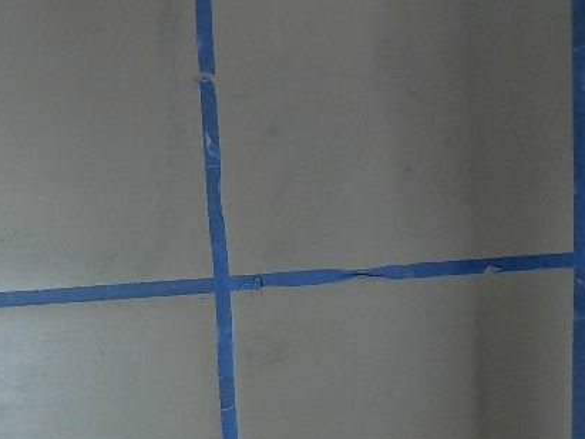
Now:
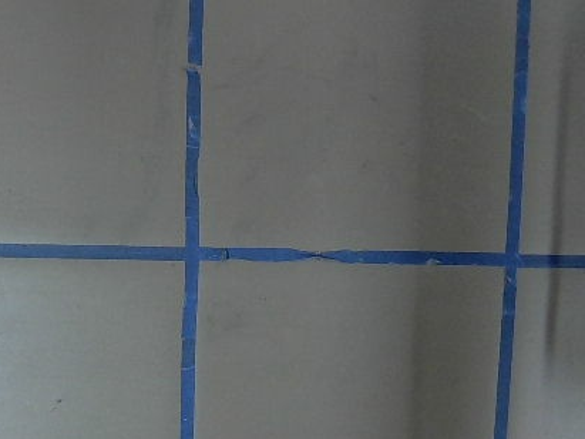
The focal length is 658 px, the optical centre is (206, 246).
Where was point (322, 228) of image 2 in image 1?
[364, 243]
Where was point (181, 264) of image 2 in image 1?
[211, 297]
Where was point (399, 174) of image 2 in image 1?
[447, 175]
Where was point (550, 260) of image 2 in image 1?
out of view
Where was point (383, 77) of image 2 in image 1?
[422, 67]
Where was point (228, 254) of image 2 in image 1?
[262, 281]
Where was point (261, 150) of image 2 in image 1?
[289, 162]
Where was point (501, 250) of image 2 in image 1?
[569, 249]
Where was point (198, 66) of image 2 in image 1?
[211, 75]
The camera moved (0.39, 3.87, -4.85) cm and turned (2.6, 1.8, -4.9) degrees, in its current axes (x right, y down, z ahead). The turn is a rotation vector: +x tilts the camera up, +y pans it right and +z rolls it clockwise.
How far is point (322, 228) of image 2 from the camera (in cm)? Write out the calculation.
Match in image 1: (364, 243)
Lens distortion: small
With the camera's turn undone = (364, 243) rotated by (-2.6, -1.8, 4.9) degrees = (341, 285)
Disparity in y = 285 − 228 = 57 px
Pixels from centre = 285 − 246 = 39 px
Depth = (focal length × move down − pixels from centre × move ahead) / disparity = (658 × 3.87 − 39 × (-4.85)) / 57 = (2546.46 − (-189.15)) / 57 = 2735.61 / 57 = 48.0 cm
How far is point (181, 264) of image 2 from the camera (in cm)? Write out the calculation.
Match in image 1: (211, 297)
Lens distortion: small
With the camera's turn undone = (211, 297) rotated by (-2.6, -1.8, 4.9) degrees = (185, 327)
Disparity in y = 327 − 264 = 63 px
Pixels from centre = 327 − 246 = 81 px
Depth = (focal length × move down − pixels from centre × move ahead) / disparity = (658 × 3.87 − 81 × (-4.85)) / 63 = (2546.46 − (-392.85)) / 63 = 2939.31 / 63 = 46.7 cm
